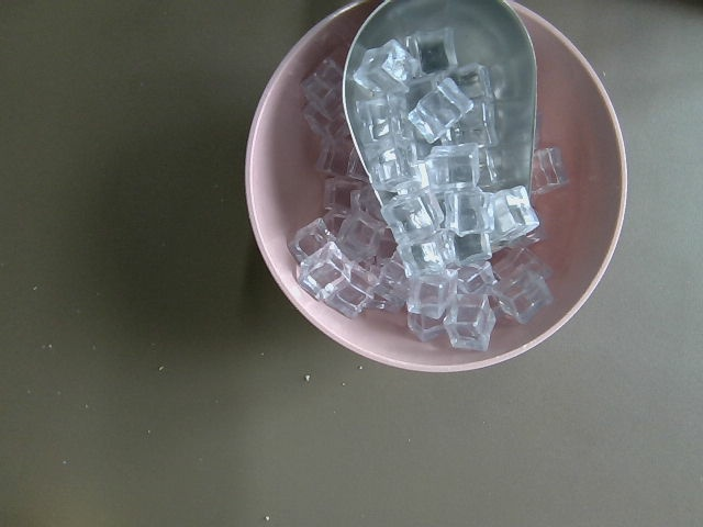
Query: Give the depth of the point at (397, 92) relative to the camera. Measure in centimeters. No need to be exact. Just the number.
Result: 27
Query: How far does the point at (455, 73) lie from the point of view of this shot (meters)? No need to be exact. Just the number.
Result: 0.27
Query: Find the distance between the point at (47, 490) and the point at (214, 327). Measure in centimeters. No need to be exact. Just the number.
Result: 15
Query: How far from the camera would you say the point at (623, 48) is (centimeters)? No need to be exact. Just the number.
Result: 37
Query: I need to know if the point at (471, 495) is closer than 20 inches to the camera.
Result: yes
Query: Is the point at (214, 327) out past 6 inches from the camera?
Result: yes
